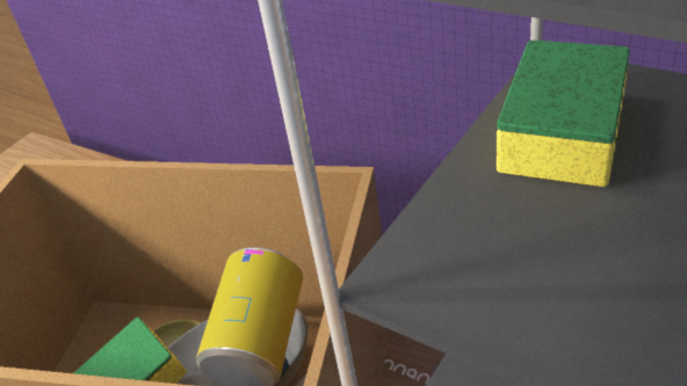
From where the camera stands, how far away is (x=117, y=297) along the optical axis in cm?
87.8

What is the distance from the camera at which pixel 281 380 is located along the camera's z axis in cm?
64.9

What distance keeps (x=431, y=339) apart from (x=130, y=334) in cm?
43.2

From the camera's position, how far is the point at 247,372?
615mm

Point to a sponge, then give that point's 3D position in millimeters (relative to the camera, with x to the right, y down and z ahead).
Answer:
[563, 113], at (123, -45, 397)

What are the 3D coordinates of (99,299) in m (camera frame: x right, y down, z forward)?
(-0.301, 0.131, 0.889)

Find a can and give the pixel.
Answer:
(251, 320)

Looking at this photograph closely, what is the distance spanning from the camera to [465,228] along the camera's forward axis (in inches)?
15.36

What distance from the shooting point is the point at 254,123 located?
3.317ft

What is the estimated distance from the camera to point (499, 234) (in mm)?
384

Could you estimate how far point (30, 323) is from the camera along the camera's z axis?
2.541 ft

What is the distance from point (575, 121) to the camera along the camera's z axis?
0.390 m

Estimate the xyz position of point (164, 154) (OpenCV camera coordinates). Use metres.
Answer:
(-0.295, -0.063, 1.182)

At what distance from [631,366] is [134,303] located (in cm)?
68.6
